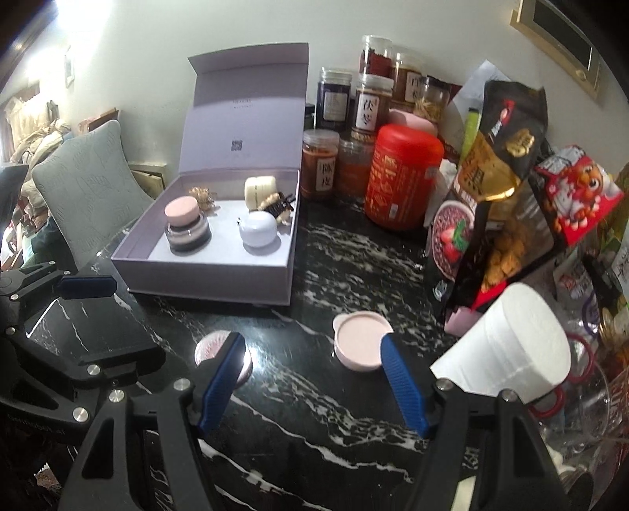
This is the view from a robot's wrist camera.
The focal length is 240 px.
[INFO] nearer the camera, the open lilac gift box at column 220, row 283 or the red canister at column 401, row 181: open lilac gift box
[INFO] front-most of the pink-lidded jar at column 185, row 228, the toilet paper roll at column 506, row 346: toilet paper roll
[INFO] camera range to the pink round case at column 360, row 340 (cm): 21.7
